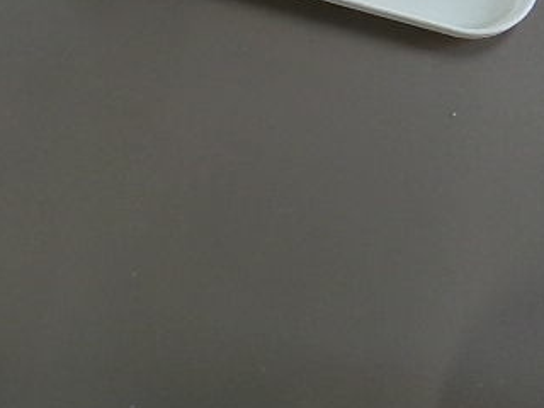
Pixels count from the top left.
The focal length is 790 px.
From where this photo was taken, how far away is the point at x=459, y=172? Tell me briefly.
Close to 39.9 cm.

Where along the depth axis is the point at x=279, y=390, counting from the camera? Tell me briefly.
The depth is 37.6 cm.

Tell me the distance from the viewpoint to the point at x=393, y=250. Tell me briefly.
It's roughly 39.0 cm from the lens.

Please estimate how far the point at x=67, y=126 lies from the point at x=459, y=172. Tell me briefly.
Somewhere around 20.2 cm.

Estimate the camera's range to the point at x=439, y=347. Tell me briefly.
Close to 38.0 cm.

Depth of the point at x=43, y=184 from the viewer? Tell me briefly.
About 39.9 cm.

